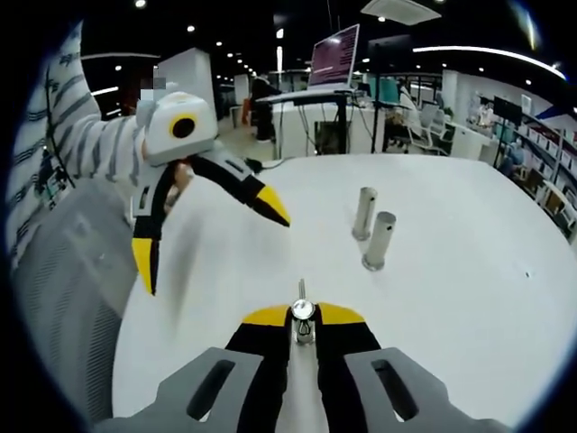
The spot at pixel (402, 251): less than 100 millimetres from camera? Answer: no
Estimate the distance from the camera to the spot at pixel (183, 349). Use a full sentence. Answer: The distance between the lens and the spot at pixel (183, 349) is 124 millimetres.
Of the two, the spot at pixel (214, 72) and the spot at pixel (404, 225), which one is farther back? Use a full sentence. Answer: For the spot at pixel (214, 72) versus the spot at pixel (404, 225), the deeper object is the spot at pixel (214, 72).
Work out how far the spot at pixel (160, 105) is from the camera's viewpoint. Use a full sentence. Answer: The distance between the camera and the spot at pixel (160, 105) comes out to 114 millimetres.
